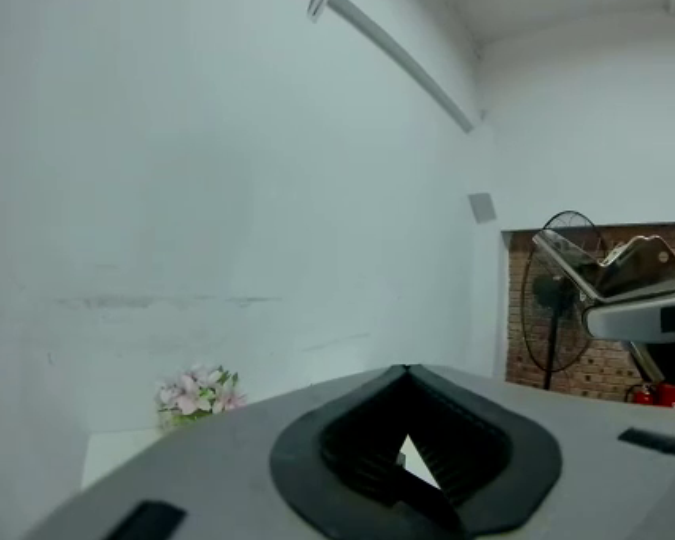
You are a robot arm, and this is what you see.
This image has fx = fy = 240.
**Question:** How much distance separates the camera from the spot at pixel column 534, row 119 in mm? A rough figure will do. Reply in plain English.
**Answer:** The spot at pixel column 534, row 119 has a depth from the camera of 1070mm.

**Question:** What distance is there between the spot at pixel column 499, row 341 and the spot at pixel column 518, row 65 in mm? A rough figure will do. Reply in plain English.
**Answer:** The direct distance between the spot at pixel column 499, row 341 and the spot at pixel column 518, row 65 works out to 2133mm.

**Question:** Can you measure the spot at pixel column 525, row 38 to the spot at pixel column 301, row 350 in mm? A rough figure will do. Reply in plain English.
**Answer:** Straight-line distance, the spot at pixel column 525, row 38 to the spot at pixel column 301, row 350: 2614mm.

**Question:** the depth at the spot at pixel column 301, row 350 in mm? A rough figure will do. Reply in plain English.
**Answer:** The camera is separated from the spot at pixel column 301, row 350 by 713mm.

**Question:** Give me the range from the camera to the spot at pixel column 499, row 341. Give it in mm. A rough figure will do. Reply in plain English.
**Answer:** The scene depth at the spot at pixel column 499, row 341 is 1358mm.

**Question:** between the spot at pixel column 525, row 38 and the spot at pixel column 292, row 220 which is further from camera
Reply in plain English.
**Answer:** Of the spot at pixel column 525, row 38 and the spot at pixel column 292, row 220, the camera is farther from the spot at pixel column 525, row 38.

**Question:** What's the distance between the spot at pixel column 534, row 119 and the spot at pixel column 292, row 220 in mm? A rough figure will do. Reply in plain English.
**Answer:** From the spot at pixel column 534, row 119 to the spot at pixel column 292, row 220 it is 1715mm.

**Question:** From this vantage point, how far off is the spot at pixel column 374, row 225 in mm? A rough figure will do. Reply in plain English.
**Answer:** The spot at pixel column 374, row 225 appears at a camera distance of 871mm.

